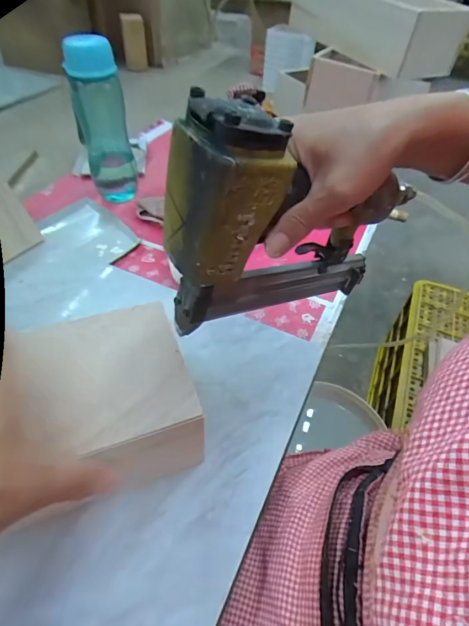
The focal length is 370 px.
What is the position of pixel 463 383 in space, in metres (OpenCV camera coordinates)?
(0.123, 0.038, 0.200)

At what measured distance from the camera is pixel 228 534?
30.3cm

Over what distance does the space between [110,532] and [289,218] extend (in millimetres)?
279

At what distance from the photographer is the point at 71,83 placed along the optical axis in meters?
0.558

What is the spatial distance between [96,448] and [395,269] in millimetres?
1689

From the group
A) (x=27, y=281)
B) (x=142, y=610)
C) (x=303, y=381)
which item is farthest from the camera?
(x=27, y=281)

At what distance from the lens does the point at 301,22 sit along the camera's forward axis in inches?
30.94

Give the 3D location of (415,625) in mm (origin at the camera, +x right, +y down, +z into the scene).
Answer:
(62, 108, 129)

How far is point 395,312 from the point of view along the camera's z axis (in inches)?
56.61

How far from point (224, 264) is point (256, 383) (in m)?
0.202

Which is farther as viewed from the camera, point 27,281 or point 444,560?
point 27,281

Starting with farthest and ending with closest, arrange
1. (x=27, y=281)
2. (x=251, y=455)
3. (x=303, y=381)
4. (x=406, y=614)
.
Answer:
(x=27, y=281) > (x=303, y=381) > (x=251, y=455) > (x=406, y=614)

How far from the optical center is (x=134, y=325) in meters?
0.329

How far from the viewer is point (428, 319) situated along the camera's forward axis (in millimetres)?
1019

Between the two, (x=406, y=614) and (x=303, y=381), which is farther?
(x=303, y=381)

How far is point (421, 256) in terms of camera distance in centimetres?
167.7

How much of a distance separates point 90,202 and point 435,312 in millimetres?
917

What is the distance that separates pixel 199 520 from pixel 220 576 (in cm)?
4.1

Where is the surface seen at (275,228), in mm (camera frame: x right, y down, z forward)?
(28, -58, 258)

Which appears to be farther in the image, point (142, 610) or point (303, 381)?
point (303, 381)

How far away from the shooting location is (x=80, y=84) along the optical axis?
546 mm

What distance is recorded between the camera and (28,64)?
114.6 cm

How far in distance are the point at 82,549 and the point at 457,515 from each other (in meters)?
0.271
